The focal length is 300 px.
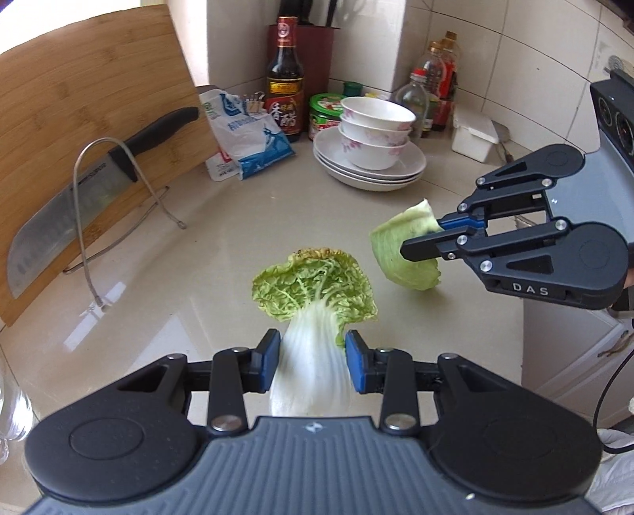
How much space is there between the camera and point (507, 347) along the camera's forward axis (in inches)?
10.43

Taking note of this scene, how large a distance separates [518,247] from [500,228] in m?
0.349

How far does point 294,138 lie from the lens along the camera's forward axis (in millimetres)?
520

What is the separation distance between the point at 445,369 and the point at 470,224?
0.114m

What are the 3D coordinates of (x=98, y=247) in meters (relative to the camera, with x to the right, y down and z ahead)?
(-0.281, -0.025, 0.313)

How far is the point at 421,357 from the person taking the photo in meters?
0.256

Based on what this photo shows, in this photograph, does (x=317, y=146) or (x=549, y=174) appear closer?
(x=549, y=174)

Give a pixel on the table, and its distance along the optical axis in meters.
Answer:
(198, 246), 0.329 meters

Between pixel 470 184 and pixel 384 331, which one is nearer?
pixel 384 331

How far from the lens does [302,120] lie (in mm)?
521

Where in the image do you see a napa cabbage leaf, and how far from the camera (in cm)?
(317, 293), 18.6 cm

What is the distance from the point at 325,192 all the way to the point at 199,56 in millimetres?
325

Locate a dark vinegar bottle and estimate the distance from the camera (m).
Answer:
[284, 79], 0.428 m

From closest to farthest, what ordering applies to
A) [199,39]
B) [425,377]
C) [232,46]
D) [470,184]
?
[425,377], [199,39], [232,46], [470,184]

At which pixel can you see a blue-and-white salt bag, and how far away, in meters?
(246, 135), 0.409 meters

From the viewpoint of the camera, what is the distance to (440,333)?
27.5 centimetres

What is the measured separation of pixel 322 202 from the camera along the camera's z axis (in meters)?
0.402

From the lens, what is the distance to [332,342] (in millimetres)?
156

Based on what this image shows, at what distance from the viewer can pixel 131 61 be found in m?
0.235

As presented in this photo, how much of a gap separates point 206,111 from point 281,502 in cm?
45.8

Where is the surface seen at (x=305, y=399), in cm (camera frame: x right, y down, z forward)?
(-0.4, 6.2, 12.8)
